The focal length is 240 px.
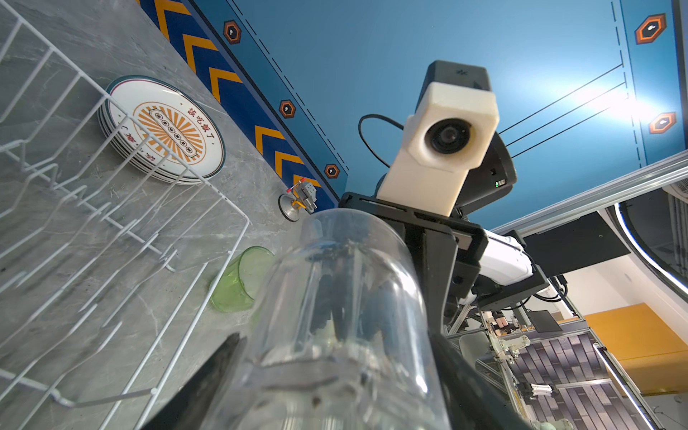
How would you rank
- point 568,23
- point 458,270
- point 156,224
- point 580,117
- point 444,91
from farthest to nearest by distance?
point 580,117 > point 568,23 > point 156,224 > point 458,270 > point 444,91

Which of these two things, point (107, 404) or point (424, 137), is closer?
point (424, 137)

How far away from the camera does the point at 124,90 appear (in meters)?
0.363

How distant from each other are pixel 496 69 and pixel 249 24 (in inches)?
21.81

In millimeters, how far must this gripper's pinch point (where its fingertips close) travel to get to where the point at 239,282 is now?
269

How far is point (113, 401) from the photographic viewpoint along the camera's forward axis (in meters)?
0.249

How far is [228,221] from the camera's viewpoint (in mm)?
464

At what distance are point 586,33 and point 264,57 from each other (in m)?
0.662

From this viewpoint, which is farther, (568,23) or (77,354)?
(568,23)

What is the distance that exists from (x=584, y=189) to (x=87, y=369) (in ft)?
3.187

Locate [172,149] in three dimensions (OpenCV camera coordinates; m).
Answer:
(-0.267, -0.095, 0.396)

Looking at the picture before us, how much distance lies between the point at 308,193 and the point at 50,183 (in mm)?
409

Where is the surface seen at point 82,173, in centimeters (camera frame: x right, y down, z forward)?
(-32.5, -4.5, 31.0)

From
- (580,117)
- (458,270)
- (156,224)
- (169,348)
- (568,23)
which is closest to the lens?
(458,270)

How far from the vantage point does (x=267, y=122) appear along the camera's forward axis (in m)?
0.659

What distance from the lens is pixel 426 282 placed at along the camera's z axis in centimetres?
12.5

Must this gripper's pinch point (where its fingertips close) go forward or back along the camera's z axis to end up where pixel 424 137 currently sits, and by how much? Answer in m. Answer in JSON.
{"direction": "forward", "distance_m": 0.021}

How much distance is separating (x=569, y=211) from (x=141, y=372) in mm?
901

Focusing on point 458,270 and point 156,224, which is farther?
point 156,224

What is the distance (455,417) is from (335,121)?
622mm

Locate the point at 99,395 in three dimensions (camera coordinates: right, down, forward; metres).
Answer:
(-0.240, 0.177, 0.246)

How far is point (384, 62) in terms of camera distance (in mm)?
542

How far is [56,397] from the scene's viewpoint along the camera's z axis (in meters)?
0.222

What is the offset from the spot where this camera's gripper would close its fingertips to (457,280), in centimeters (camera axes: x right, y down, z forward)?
(8.6, -0.5, 7.4)

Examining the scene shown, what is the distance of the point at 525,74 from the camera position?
50.8 centimetres

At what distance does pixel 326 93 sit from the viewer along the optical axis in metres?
0.597

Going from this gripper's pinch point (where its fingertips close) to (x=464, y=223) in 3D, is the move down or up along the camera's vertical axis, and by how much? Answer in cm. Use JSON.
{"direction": "up", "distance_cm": 4.3}
